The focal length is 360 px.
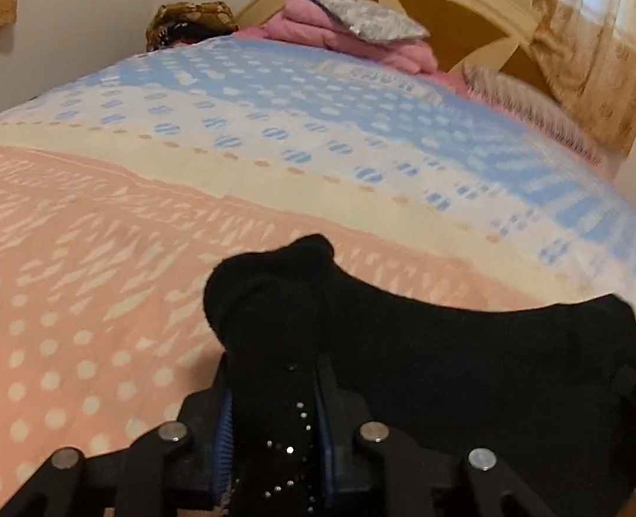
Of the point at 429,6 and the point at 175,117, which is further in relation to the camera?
the point at 429,6

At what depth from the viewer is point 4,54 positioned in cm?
71.8

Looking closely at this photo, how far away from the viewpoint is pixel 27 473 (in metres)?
0.08

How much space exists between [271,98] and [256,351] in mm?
410

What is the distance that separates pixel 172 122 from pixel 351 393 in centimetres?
32.2

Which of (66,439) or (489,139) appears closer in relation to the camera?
(66,439)

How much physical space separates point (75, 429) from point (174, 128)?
28.5cm

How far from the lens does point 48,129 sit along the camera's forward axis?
264 millimetres

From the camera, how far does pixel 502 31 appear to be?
3.983ft

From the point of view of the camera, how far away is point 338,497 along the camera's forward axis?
0.06 metres

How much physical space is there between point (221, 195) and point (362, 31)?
35.63 inches

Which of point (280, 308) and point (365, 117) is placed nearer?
point (280, 308)

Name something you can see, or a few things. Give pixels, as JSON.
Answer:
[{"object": "black knit pants", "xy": [459, 358]}]

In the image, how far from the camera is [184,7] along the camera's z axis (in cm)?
108.8

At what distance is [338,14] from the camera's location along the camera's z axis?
0.89 meters

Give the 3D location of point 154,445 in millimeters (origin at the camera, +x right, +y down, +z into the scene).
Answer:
(-34, 41, 64)

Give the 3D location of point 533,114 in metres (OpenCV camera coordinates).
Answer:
(0.843, -0.545, 1.116)

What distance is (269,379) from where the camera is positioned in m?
0.09
